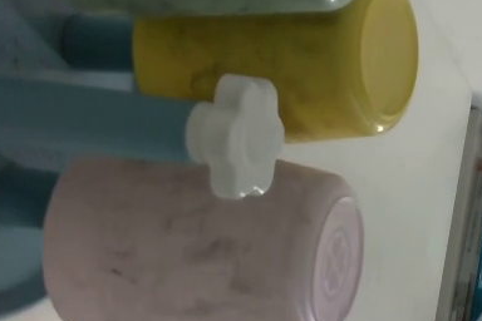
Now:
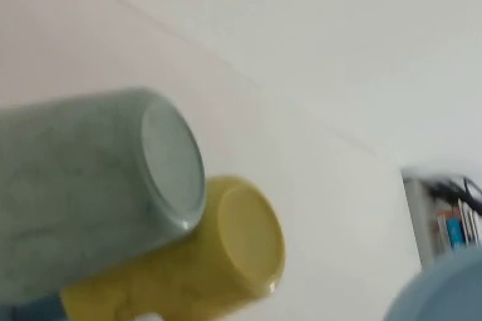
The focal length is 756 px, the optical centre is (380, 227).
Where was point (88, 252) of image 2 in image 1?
out of view
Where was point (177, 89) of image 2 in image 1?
out of view
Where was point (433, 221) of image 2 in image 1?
[481, 158]
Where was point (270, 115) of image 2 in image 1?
out of view
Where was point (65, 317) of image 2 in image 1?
[127, 65]
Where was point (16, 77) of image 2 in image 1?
out of view
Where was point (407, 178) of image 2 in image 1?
[474, 105]
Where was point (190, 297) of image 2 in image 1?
[292, 95]
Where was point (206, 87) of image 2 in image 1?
out of view
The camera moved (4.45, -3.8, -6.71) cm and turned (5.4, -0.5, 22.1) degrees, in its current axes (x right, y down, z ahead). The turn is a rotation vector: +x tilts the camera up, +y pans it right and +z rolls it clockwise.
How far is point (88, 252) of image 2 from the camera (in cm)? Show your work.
Same point in image 1: out of view, so can't triangulate
Depth ≈ 29.0 cm
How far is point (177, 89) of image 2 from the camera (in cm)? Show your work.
Same point in image 1: out of view, so can't triangulate
Depth ≈ 63.2 cm
